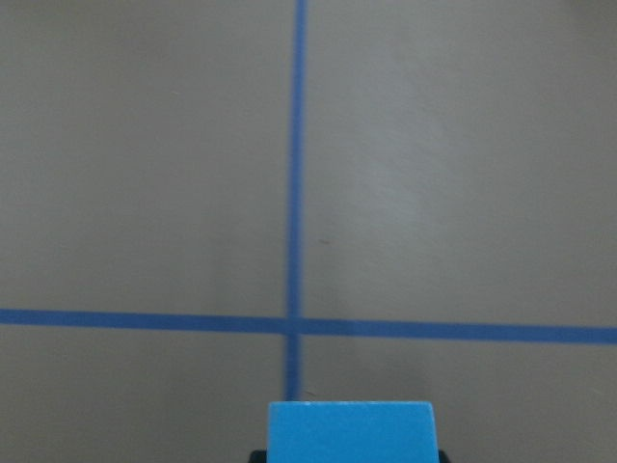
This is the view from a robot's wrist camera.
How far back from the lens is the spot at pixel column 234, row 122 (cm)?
The spot at pixel column 234, row 122 sits about 33.8 centimeters away.
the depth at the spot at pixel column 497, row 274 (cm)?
It's 27.9 centimeters away.
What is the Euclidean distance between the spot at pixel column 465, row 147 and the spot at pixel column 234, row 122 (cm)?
About 17.1 centimeters, straight-line.
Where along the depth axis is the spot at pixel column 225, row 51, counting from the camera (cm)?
That's 37.0 centimeters.
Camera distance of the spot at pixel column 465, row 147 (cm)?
It's about 32.0 centimeters away.
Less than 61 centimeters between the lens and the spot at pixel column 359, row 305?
Yes.
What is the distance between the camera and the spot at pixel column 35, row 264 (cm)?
About 29.6 centimeters from the camera.
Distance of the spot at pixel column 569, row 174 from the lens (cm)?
30.8 centimeters or so.
